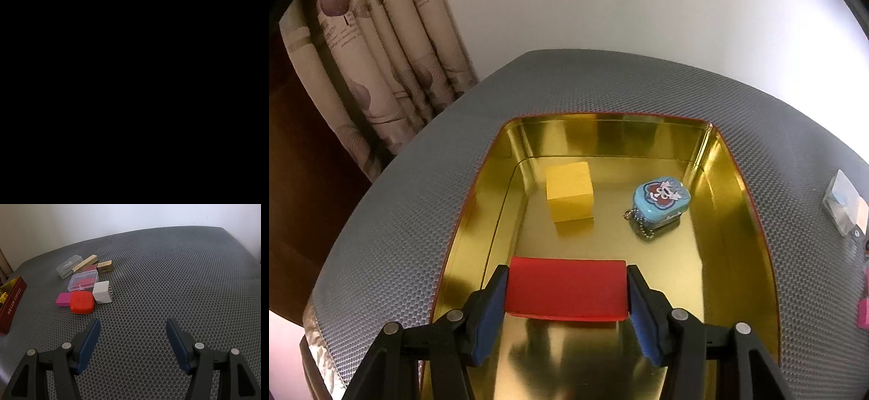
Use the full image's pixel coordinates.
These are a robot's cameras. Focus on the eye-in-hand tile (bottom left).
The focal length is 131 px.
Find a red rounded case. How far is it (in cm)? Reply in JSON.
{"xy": [82, 302], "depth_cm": 23.3}
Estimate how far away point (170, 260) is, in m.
0.316
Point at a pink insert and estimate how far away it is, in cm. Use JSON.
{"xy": [83, 280], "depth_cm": 28.8}
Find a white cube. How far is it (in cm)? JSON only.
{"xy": [103, 291], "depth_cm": 23.3}
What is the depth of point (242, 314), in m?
0.166
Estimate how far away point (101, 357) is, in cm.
17.5
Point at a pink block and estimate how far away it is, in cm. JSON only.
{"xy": [64, 299], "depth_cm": 25.8}
